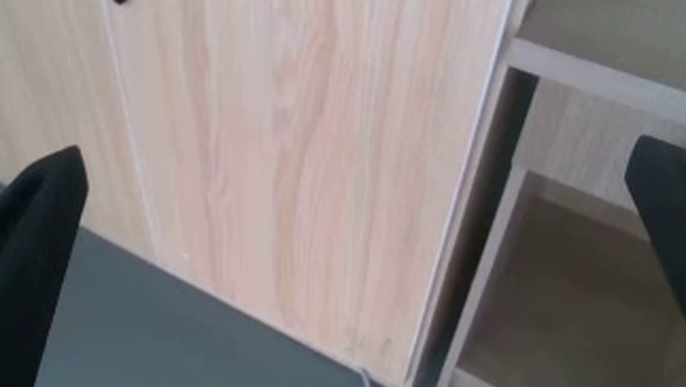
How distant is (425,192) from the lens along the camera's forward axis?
727 millimetres

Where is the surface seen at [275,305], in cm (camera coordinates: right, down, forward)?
(-10.0, 16.6, 101.5)

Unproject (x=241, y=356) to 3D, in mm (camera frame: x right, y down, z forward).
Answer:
(-163, 263, 1104)

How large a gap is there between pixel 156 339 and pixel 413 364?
1.395 ft

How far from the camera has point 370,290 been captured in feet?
2.898

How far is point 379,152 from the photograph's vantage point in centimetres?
71.9

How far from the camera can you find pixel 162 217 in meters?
1.000

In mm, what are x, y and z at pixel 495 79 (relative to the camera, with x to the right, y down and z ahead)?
(130, -95, 606)

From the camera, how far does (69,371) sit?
106.5 centimetres

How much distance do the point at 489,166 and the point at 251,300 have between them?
0.458 metres

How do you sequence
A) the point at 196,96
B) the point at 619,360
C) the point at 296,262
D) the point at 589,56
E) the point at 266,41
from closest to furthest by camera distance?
1. the point at 589,56
2. the point at 266,41
3. the point at 196,96
4. the point at 296,262
5. the point at 619,360

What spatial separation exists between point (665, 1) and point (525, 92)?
0.138m

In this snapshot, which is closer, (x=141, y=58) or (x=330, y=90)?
(x=330, y=90)

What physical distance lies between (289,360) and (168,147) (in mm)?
421

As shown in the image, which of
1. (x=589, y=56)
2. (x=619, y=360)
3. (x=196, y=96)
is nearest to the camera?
(x=589, y=56)

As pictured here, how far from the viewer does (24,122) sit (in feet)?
3.296

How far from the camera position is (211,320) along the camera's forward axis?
1.139 m

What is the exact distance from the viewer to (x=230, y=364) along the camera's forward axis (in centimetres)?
109.2

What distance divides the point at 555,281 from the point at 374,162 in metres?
0.494

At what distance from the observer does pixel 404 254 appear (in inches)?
31.81

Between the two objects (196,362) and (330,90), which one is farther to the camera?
(196,362)

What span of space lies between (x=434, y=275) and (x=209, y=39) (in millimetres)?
364

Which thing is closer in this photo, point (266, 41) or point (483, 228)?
point (266, 41)
